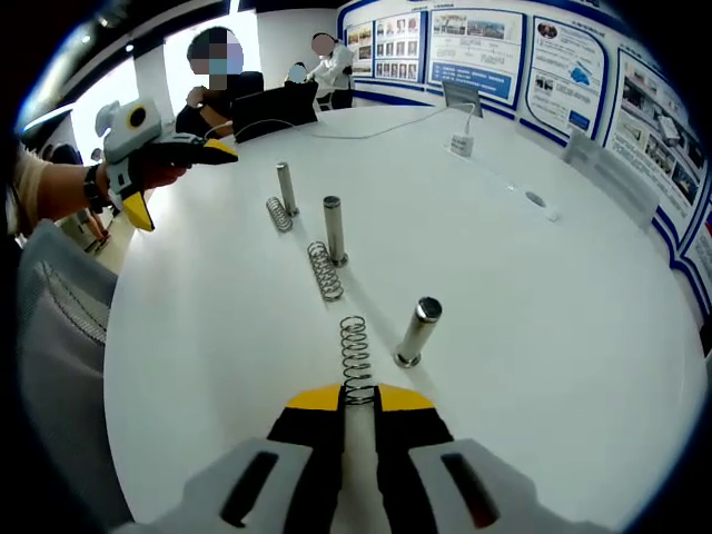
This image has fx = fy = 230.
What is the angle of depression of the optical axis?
About 48°.
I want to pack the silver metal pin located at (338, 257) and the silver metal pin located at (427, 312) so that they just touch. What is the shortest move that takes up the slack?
About 3.2 in.
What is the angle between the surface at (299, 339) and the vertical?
About 90°.
